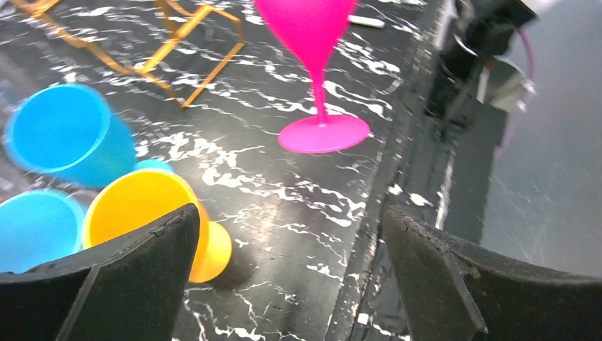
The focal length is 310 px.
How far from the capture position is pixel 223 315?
0.354 m

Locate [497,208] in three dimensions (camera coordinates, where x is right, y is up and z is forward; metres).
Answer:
(0.264, -0.046, 0.398)

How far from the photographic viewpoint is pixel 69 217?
0.261 m

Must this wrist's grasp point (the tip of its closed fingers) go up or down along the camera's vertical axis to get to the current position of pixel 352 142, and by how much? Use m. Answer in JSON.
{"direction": "up", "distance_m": 0.041}

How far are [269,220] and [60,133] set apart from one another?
0.792 ft

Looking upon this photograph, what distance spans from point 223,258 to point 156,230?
0.275m

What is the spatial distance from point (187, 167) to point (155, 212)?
0.469 feet

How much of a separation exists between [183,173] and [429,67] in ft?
1.337

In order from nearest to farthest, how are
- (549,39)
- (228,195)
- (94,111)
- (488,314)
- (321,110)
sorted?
1. (488,314)
2. (321,110)
3. (94,111)
4. (228,195)
5. (549,39)

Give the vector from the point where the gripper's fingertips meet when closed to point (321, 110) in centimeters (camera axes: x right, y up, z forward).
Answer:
(2.4, 7.0, 10.4)

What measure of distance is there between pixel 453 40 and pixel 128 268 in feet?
1.593

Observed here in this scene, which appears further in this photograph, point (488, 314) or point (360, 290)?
point (360, 290)

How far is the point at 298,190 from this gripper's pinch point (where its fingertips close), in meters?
0.259

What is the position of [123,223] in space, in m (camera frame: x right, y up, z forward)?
(-0.145, -0.042, 0.257)

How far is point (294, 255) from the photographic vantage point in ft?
1.242

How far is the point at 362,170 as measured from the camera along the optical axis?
41.8cm

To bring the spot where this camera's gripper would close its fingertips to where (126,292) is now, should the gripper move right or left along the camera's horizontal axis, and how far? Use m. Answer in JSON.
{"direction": "left", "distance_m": 0.044}

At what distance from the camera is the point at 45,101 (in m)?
0.276

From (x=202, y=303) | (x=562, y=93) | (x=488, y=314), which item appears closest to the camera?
(x=488, y=314)

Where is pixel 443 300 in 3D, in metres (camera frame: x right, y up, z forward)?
(0.043, -0.037, 0.089)

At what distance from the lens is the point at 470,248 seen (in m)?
0.091

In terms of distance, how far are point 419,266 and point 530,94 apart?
0.498m

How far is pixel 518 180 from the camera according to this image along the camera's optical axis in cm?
41.2

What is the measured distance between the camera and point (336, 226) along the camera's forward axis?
0.391m

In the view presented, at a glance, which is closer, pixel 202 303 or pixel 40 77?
pixel 202 303

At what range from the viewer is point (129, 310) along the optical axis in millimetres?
86

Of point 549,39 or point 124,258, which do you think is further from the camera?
point 549,39
